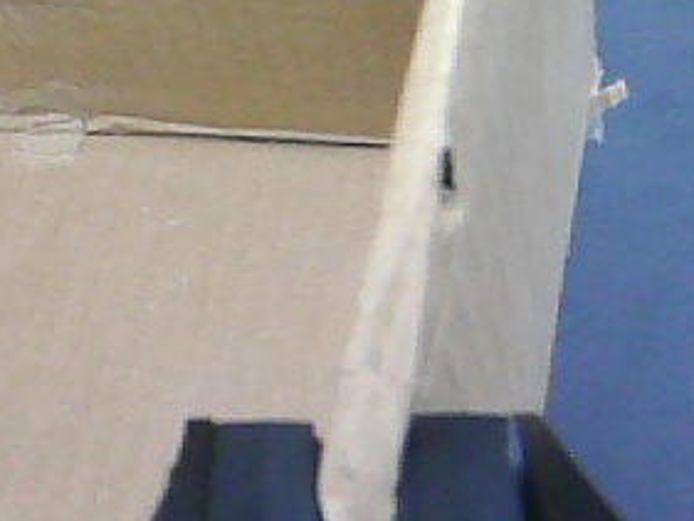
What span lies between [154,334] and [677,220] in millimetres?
294

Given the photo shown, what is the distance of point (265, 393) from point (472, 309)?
0.189 m

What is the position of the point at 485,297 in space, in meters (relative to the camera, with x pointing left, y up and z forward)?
(-0.016, -0.004, 0.143)

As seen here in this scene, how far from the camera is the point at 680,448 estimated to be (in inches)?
19.81

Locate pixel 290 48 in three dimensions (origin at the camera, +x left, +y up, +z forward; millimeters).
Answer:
(15, 56, 317)

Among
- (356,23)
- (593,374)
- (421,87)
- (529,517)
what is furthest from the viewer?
(593,374)

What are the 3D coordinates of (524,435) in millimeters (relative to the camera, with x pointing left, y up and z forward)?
(-15, -15, 103)

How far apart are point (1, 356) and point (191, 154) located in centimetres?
7.7

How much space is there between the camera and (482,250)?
137 mm

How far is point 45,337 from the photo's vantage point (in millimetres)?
333

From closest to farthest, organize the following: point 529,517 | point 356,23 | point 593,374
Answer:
point 529,517 → point 356,23 → point 593,374

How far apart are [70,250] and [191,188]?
1.49 inches

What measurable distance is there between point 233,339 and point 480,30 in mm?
209

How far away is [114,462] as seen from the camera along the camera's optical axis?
31.3 centimetres

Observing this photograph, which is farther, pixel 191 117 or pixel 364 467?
pixel 191 117

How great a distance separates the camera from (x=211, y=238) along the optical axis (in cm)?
34.1

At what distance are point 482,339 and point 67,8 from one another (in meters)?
0.208

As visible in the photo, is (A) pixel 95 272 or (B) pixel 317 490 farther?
(A) pixel 95 272

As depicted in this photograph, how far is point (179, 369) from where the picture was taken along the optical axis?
1.060ft

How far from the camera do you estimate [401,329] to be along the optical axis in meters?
0.104

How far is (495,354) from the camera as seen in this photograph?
0.161 meters

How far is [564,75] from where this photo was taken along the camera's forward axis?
0.790 feet

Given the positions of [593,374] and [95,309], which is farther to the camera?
[593,374]
